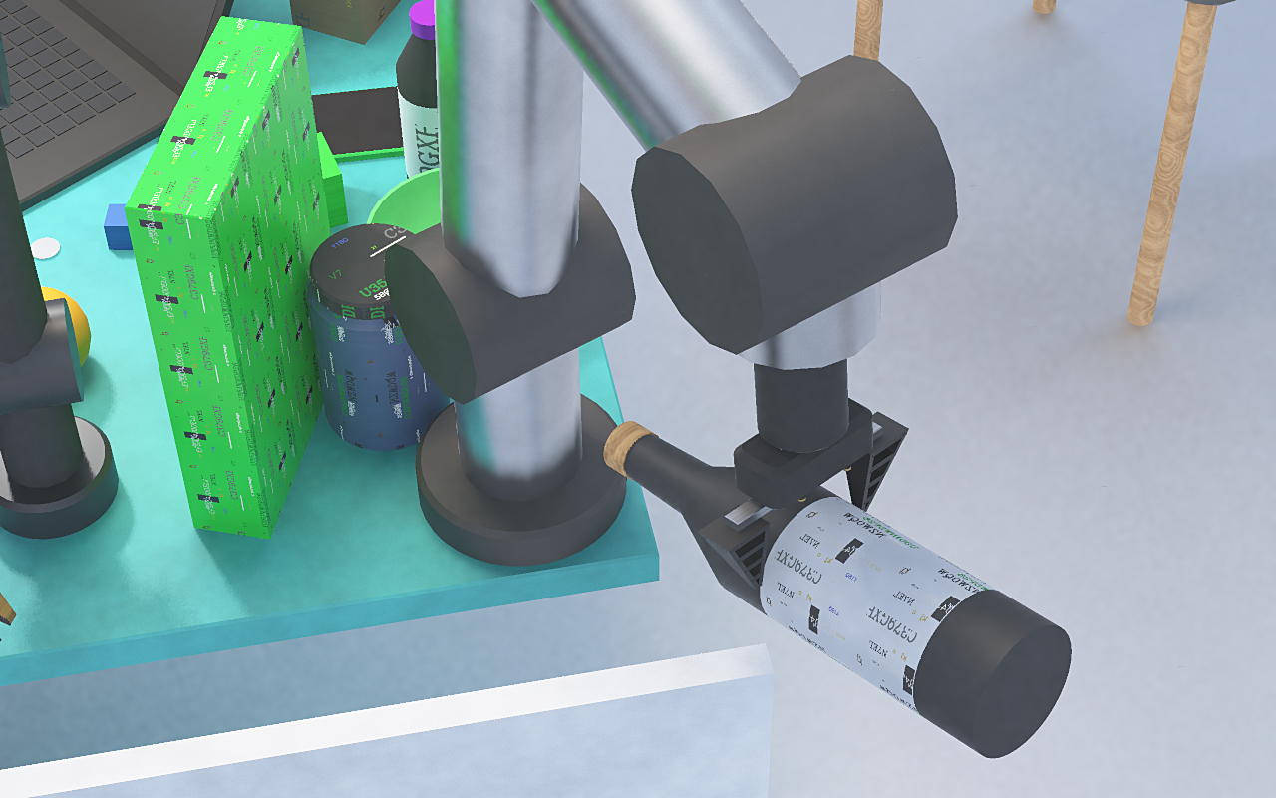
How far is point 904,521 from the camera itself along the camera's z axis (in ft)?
8.122

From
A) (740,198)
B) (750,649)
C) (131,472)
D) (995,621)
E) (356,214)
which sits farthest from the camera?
(356,214)

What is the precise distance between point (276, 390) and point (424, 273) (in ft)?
0.605

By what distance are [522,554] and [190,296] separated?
0.285 m

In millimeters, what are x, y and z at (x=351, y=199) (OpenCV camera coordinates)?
(-218, -152, 1880)

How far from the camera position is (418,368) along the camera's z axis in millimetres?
1653

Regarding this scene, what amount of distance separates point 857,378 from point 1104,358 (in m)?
0.265

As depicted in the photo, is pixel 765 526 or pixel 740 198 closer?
pixel 740 198

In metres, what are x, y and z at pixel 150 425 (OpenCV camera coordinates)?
(-0.340, 0.018, 1.723)

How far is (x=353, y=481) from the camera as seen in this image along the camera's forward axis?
1687 millimetres

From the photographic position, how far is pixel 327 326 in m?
1.623

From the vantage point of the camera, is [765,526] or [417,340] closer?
[765,526]

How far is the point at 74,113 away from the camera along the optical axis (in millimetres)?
1931

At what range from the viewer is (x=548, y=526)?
1.612 metres

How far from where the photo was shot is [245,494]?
162.1cm

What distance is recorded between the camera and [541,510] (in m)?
1.622

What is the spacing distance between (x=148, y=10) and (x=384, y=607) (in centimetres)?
59.8
